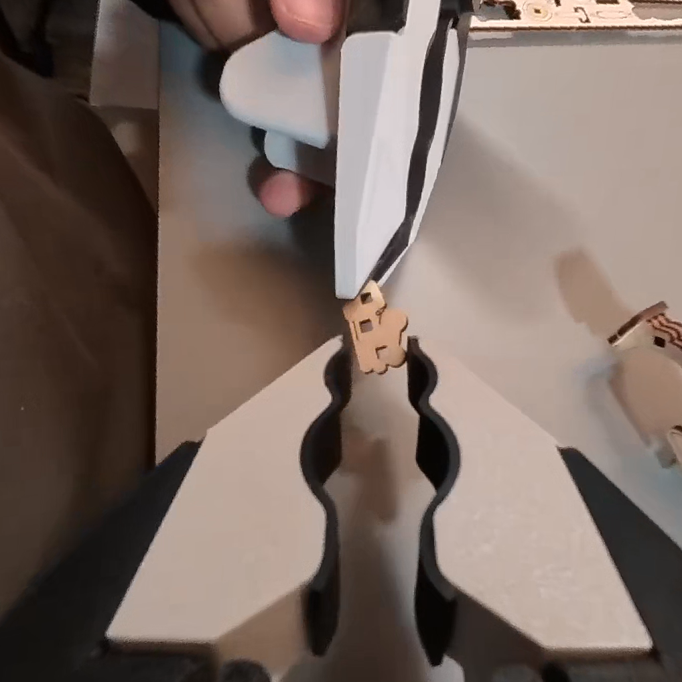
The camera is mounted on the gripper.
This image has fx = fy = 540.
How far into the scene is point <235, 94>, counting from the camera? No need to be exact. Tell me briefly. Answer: The image puts point <235, 94> at a depth of 16 cm.
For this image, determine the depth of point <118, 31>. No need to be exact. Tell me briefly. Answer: Measured from the camera, point <118, 31> is 24 cm away.
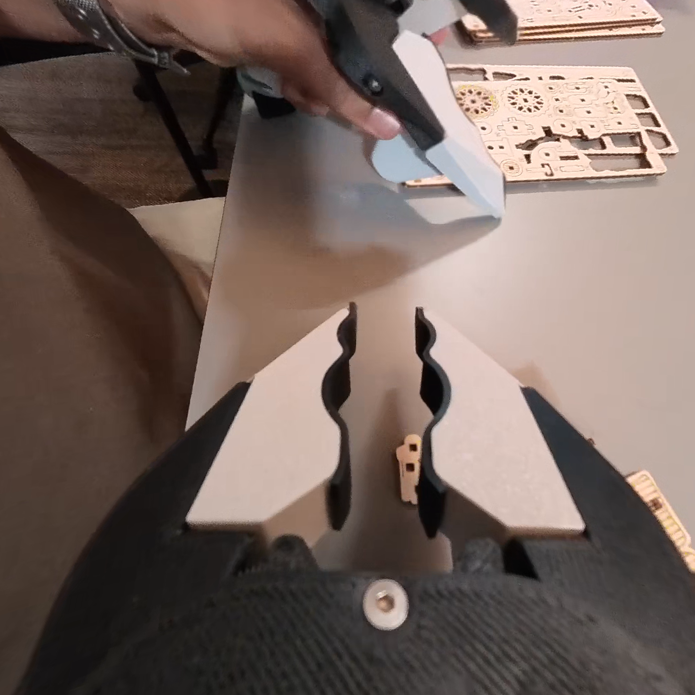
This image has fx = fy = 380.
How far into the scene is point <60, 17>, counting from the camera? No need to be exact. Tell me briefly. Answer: The image puts point <60, 17> at a depth of 19 cm.
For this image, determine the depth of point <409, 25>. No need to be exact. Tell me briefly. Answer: Measured from the camera, point <409, 25> is 22 cm away.
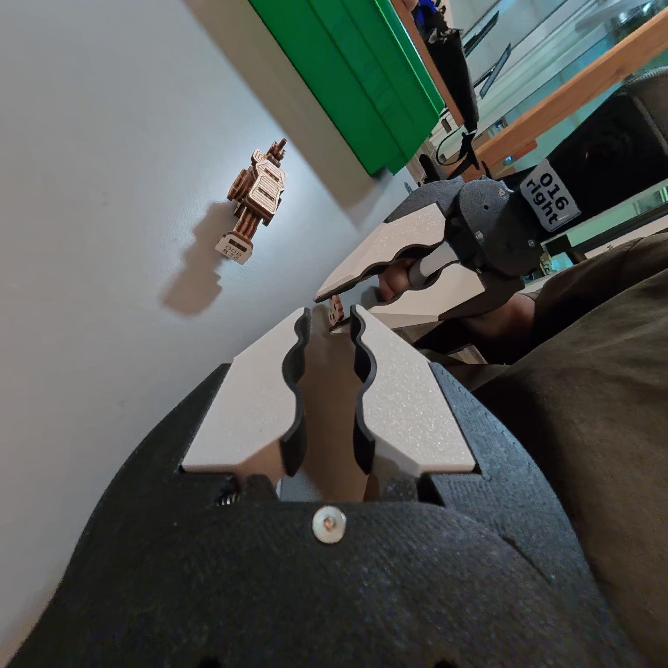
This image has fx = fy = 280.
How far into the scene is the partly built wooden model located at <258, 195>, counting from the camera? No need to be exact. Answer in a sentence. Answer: The image puts the partly built wooden model located at <258, 195> at a depth of 14 cm.
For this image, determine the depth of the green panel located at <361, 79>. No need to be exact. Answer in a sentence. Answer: Measured from the camera, the green panel located at <361, 79> is 32 cm away.
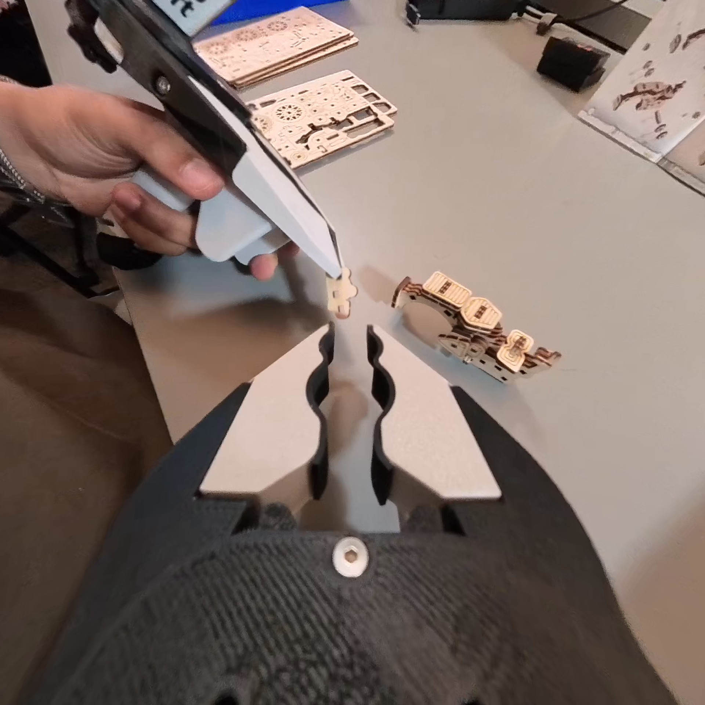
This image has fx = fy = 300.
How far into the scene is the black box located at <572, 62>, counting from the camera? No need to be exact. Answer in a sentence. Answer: The image puts the black box located at <572, 62> at a depth of 30 cm.
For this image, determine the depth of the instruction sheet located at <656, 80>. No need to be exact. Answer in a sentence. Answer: Measured from the camera, the instruction sheet located at <656, 80> is 25 cm away.
